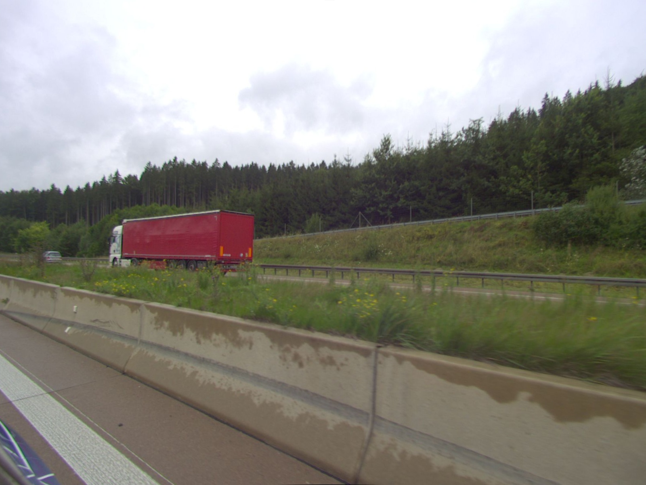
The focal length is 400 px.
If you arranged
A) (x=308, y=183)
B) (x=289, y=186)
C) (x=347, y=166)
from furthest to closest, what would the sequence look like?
1. (x=289, y=186)
2. (x=308, y=183)
3. (x=347, y=166)

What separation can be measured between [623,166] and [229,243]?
95.0 feet

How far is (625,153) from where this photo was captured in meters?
30.7

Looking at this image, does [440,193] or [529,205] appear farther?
[440,193]

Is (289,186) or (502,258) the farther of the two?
(289,186)

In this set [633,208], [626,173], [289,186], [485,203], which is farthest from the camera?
[289,186]

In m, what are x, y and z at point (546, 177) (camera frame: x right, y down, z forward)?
(19.46, -5.47, 34.62)

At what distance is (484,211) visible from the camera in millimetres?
37293

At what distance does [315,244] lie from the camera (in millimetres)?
38201

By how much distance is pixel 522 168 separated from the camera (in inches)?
1440

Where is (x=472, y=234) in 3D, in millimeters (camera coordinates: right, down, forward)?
(11077, -572, 29416)

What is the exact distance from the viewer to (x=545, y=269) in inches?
895

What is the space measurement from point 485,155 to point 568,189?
7.88 metres

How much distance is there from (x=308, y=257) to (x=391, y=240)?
773cm

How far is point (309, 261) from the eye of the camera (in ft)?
116

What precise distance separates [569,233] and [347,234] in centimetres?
1888

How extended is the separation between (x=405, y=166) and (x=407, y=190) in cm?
262

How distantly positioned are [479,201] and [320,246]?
15.6m

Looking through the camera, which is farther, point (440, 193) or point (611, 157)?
point (440, 193)

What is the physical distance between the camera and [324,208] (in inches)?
1928

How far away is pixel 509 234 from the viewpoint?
27902 millimetres

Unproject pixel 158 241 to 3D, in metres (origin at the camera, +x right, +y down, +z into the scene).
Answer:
(-11.62, -0.07, 28.85)

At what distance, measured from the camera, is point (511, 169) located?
115 ft
